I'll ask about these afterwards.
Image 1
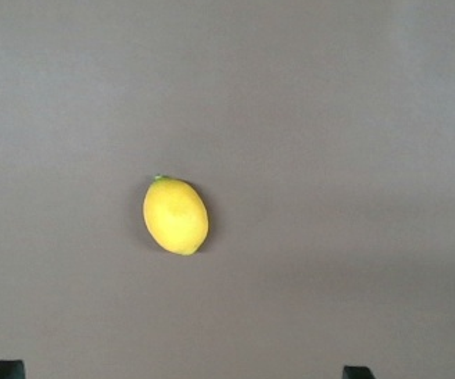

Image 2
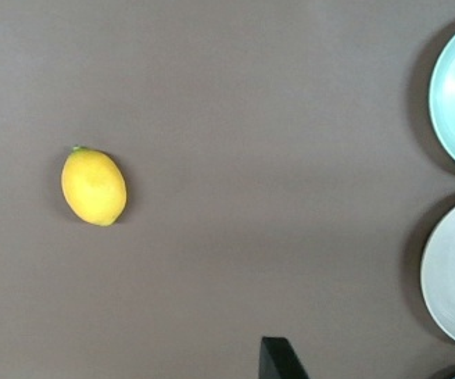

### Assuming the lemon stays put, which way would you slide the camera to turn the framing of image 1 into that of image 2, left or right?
Right.

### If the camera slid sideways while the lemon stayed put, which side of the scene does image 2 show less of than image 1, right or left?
Left.

